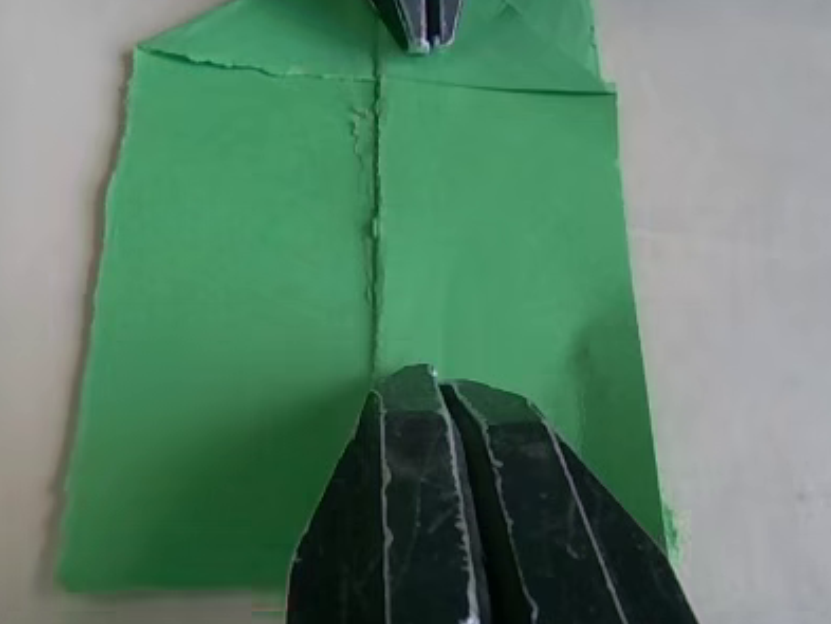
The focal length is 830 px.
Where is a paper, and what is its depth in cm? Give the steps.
Location: (341, 210)
Opposite edges: (107, 233), (618, 174)
Apparent size = √((618 − 107)² + (233 − 174)²) = 514 px
Real size ≈ 7.6 cm
Depth = focal length × real size / apparent size = 830 × 7.6 / 514 = 12.3 cm
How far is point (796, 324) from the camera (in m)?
0.122
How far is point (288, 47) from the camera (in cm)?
13.2
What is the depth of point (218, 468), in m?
0.103
